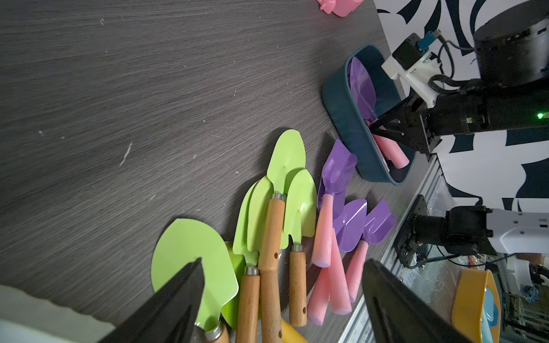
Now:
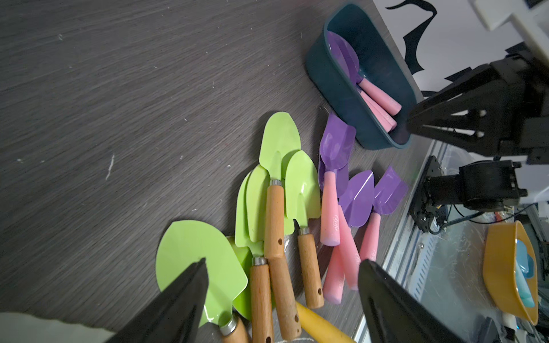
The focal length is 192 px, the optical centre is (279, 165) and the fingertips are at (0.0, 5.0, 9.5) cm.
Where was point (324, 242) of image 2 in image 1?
[315, 263]
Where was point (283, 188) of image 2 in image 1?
[284, 203]
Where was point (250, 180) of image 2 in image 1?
[255, 189]
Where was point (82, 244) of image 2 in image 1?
[85, 226]
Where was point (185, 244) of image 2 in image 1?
[184, 242]
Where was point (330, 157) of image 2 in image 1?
[330, 181]
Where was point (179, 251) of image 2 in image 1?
[177, 248]
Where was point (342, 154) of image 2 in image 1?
[341, 179]
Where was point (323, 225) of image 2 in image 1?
[316, 245]
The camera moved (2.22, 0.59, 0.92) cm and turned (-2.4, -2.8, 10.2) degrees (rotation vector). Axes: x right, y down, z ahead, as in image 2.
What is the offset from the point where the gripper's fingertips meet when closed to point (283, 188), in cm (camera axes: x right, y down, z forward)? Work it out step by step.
Same point in image 1: (284, 203)
Lens distortion: small
Corrected for the turn = (284, 203) rotated by (2.4, 2.8, -10.2) degrees = (299, 193)
Shift in x = 299 - 283 = 16 px
Pixels from centre = 299 - 279 = 20 px
Depth = (focal length * move right - pixels from centre * move ahead) / shift = (192 * 2.22 - 20 * 0.92) / 16 = (426.24 - 18.4) / 16 = 407.84 / 16 = 25.5 cm
Right of the camera ≈ 0.6 cm
Down from the camera ≈ 2.9 cm
Offset = (right, down, depth) - fingertips = (0.6, 2.9, 25.5) - (0.0, 5.0, 9.5) = (0.6, -2.1, 16.0) cm
Between the fingers? no
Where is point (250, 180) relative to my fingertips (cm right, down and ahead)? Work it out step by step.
Same point in image 1: (255, 189)
Lens distortion: small
Corrected for the turn = (255, 189) rotated by (2.4, 2.8, -10.2) degrees = (268, 184)
Shift in x = 268 - 250 = 18 px
Pixels from centre = 268 - 279 = -11 px
Depth = (focal length * move right - pixels from centre * move ahead) / shift = (192 * 2.22 - (-11) * 0.92) / 18 = (426.24 - (-10.12)) / 18 = 436.36 / 18 = 24.2 cm
Right of the camera = (x - centre x) * depth / focal length = (250 - 279) * 24.2 / 192 = -3.7 cm
Down from the camera = (y - centre y) * depth / focal length = (180 - 165) * 24.2 / 192 = 1.9 cm
Offset = (right, down, depth) - fingertips = (-3.7, 1.9, 24.2) - (0.0, 5.0, 9.5) = (-3.7, -3.1, 14.7) cm
Between the fingers? no
